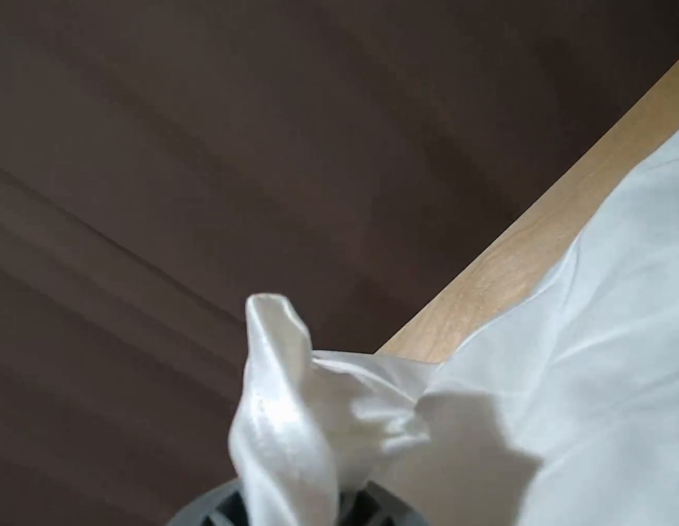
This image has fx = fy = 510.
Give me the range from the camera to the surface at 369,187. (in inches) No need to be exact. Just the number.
33
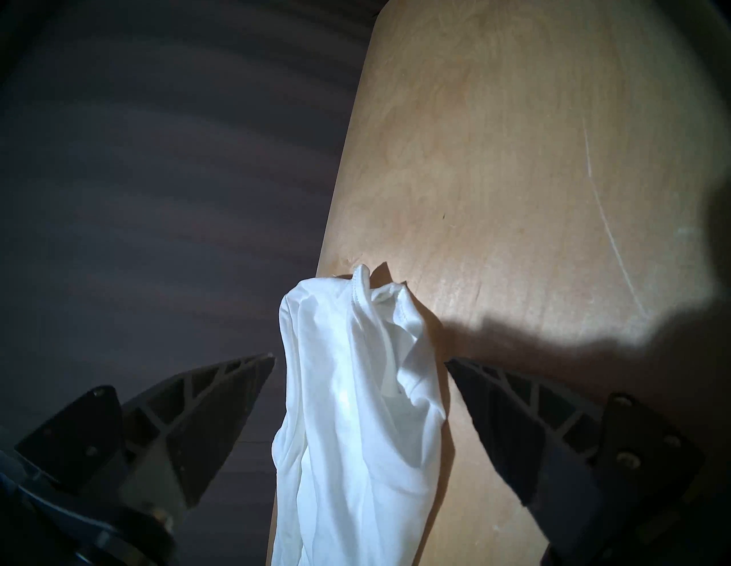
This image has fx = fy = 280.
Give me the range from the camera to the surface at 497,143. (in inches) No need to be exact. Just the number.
5
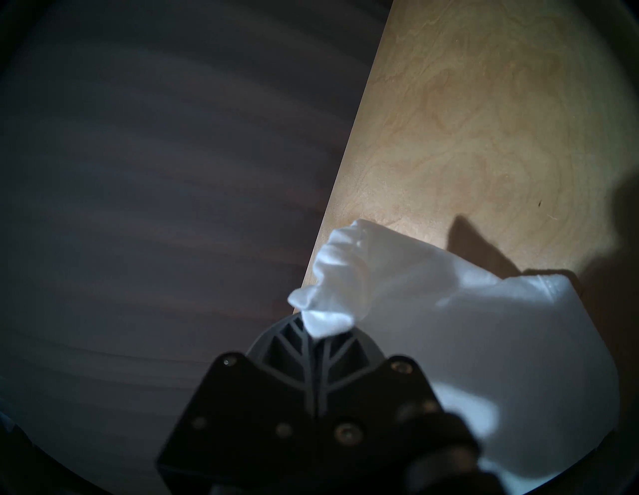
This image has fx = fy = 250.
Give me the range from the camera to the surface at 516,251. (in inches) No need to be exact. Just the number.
5
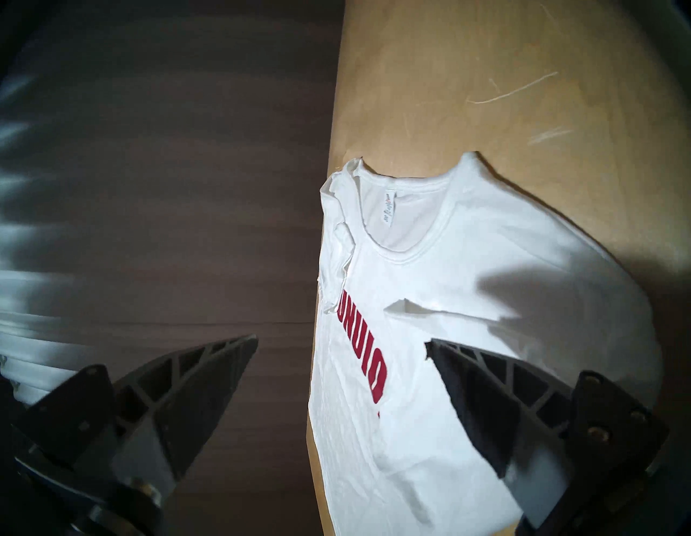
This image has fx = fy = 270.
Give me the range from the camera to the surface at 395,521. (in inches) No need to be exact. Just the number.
9
